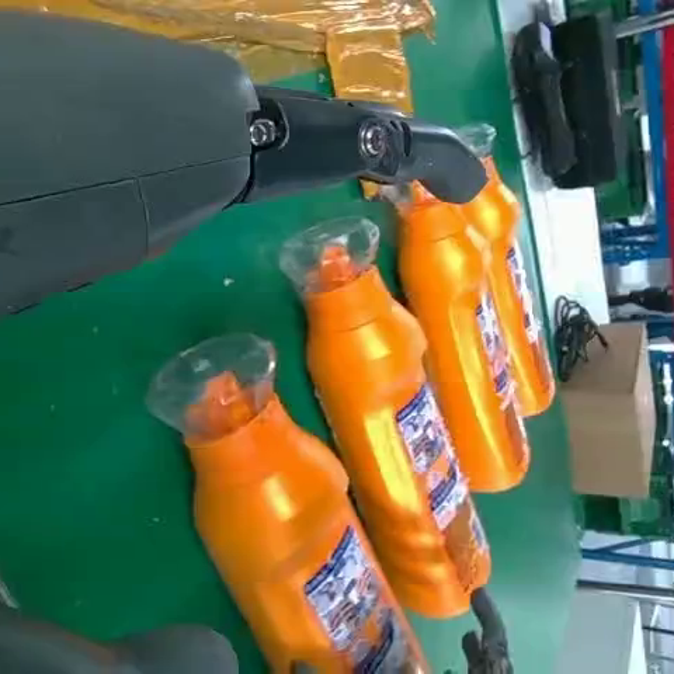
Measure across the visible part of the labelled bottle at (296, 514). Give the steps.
Actual span ≈ 7.3 cm
Endpoints: (208, 552), (346, 493)
Apparent span = √((346 - 208)² + (552 - 493)²) = 150 px
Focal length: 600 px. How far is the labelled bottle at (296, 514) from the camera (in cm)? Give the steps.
Depth = focal length · actual span / apparent span = 600 · 7.3 / 150 = 29.2 cm
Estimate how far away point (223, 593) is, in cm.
32.0
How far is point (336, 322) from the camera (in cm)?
34.9
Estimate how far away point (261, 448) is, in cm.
27.6
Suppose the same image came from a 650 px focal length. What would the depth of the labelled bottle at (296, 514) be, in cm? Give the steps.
Depth = focal length · actual span / apparent span = 650 · 7.3 / 150 = 31.6 cm
